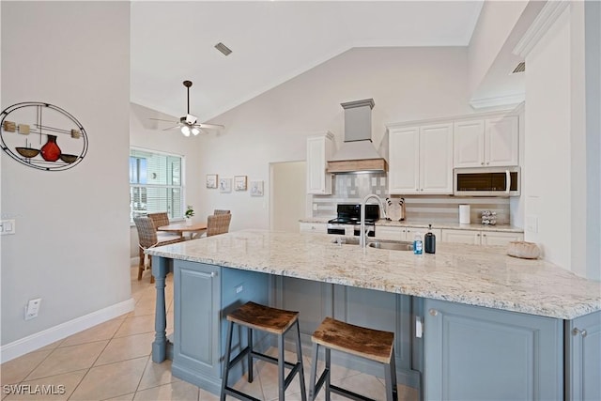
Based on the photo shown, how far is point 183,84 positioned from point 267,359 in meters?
4.76

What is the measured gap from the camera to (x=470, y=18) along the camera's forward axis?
133 inches

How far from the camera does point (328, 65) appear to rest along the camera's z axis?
4.82m

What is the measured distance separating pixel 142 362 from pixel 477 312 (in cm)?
235

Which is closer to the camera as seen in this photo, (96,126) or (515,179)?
(96,126)

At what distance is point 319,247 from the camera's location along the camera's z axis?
1993mm

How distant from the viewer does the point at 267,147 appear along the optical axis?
17.7 ft

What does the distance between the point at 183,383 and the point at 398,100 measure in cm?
462

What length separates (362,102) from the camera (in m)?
4.21

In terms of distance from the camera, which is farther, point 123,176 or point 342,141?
point 342,141

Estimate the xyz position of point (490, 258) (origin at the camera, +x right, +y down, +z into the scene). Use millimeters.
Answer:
(1226, 375, 1636)

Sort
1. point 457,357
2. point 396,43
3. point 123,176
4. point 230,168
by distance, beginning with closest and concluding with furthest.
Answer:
point 457,357
point 123,176
point 396,43
point 230,168

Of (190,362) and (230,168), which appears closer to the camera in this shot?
(190,362)

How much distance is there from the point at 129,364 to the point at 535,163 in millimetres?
3233

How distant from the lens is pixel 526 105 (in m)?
1.73

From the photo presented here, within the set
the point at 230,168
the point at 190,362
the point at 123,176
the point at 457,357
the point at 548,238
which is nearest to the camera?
the point at 457,357

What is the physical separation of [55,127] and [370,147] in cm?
381

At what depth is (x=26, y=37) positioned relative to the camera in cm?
210

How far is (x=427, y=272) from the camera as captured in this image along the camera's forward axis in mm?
1352

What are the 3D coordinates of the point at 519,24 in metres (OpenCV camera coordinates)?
(1.76, -1.41, 2.03)

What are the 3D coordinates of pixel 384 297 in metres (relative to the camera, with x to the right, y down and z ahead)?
(0.58, 0.67, 1.75)

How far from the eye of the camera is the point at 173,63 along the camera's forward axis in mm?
4117

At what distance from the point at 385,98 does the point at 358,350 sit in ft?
13.7
